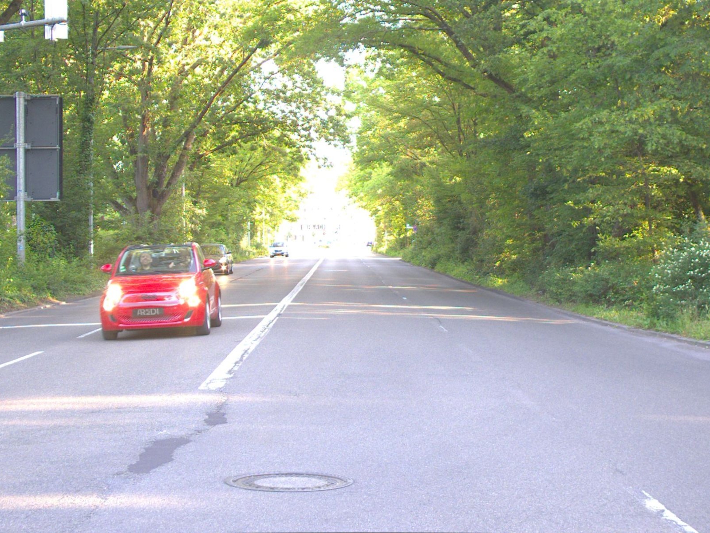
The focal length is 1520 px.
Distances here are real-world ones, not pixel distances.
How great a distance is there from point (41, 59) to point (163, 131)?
2074cm

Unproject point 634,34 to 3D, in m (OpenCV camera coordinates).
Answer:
(6.09, -5.01, 33.09)

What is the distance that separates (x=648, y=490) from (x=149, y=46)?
4828 cm

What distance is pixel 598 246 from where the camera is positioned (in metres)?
36.2

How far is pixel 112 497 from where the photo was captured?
28.8 feet

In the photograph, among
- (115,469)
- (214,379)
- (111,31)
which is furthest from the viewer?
(111,31)

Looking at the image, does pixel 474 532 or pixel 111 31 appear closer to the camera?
pixel 474 532

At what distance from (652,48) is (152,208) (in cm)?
4190

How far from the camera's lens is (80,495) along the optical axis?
352 inches

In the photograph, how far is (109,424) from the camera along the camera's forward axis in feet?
41.0

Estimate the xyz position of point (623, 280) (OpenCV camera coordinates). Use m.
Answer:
(5.59, 0.28, 31.65)

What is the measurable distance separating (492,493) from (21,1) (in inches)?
1344

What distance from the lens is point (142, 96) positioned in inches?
2386

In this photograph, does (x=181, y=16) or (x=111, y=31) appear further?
(x=181, y=16)

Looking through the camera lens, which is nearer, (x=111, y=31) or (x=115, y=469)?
(x=115, y=469)

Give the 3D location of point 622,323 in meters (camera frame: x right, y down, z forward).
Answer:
(5.04, 1.06, 28.65)

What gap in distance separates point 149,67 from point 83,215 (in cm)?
1874

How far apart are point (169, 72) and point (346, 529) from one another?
2347 inches

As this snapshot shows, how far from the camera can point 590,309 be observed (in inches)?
1276

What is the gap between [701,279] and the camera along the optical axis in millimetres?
25211

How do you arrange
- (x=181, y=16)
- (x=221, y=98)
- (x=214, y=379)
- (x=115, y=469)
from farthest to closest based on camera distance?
(x=221, y=98) > (x=181, y=16) > (x=214, y=379) > (x=115, y=469)

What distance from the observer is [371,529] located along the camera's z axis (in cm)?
788

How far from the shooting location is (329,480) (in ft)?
31.0
